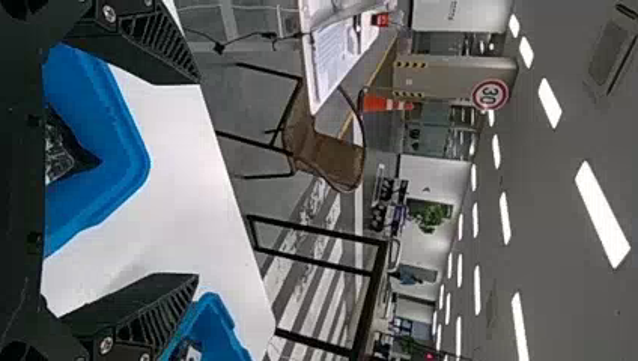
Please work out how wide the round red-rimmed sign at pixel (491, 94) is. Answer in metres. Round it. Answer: 0.47
